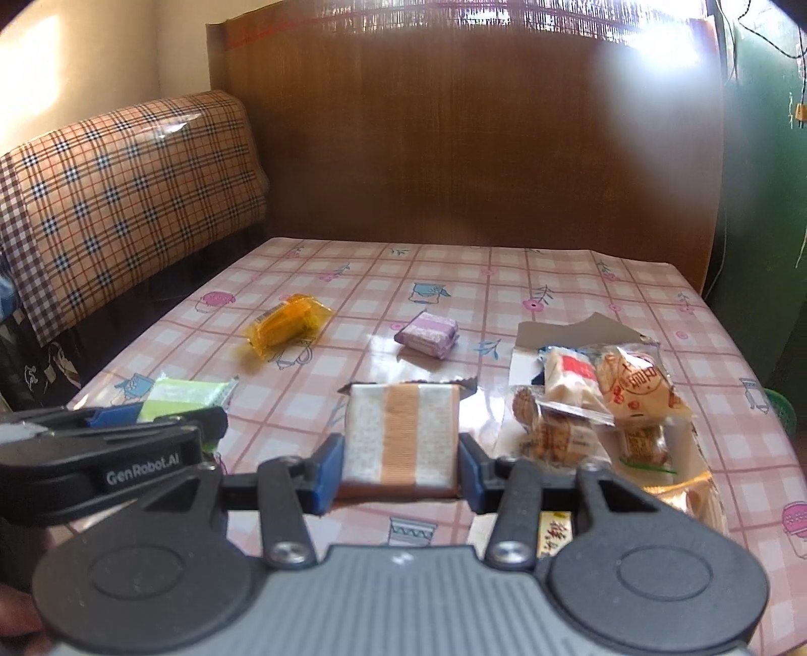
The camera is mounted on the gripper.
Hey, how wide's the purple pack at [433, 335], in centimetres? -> 5.6
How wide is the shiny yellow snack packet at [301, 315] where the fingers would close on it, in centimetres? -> 4.5
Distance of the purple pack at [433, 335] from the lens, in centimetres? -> 39.4
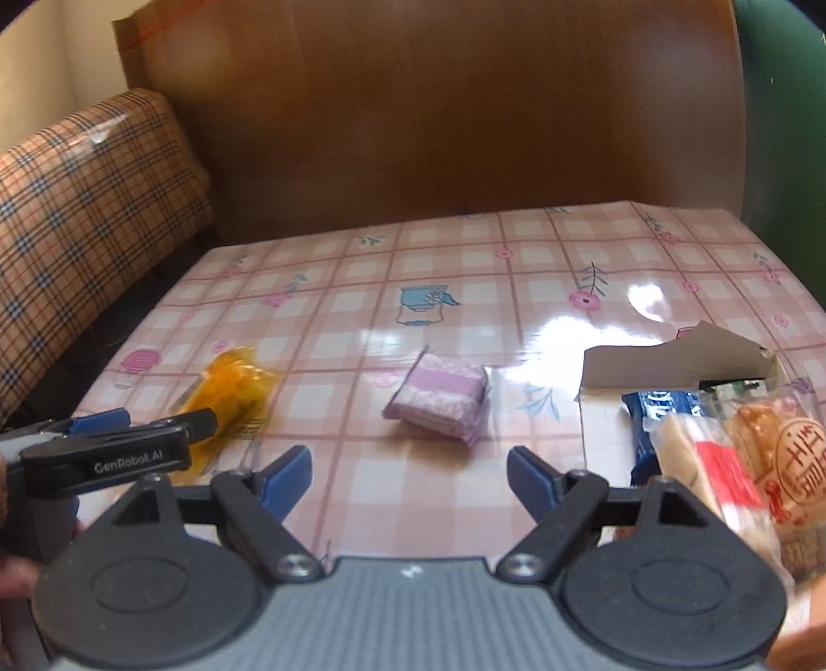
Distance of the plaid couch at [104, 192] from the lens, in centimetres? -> 60.7
